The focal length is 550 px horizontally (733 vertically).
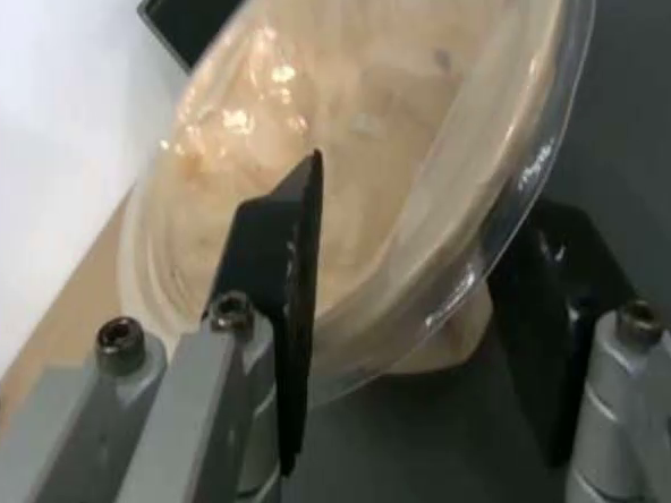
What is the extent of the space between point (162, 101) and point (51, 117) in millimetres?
115

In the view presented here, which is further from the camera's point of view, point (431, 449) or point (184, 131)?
point (184, 131)

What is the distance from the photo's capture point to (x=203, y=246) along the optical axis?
0.177 m

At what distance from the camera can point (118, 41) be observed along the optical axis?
600 millimetres

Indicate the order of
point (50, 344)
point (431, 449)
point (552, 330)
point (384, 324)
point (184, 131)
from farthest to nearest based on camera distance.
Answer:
point (50, 344) → point (184, 131) → point (431, 449) → point (384, 324) → point (552, 330)

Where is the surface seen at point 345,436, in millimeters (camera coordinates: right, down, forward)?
(3, 45, 183)

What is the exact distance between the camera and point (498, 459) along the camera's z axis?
14.1 cm

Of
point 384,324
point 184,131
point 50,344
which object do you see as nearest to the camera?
point 384,324

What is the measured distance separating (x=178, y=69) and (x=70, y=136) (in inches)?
5.03

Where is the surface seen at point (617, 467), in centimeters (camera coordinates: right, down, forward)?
(4.4, 2.5, 8.6)

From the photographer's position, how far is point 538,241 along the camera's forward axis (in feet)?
0.329

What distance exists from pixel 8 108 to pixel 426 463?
0.578 meters

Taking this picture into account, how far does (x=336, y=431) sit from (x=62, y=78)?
528mm

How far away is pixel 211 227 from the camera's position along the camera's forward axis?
0.182 metres

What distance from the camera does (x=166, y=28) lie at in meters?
0.469

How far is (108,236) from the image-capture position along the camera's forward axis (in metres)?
0.597

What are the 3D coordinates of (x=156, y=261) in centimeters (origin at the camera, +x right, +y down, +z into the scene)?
(-5.6, 0.2, 17.5)

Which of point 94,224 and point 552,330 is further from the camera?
point 94,224

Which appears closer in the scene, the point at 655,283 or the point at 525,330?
the point at 525,330

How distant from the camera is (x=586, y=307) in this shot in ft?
0.287

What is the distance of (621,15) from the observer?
0.180m

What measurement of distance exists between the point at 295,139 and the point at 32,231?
0.526 meters

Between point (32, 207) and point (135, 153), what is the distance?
0.115 metres
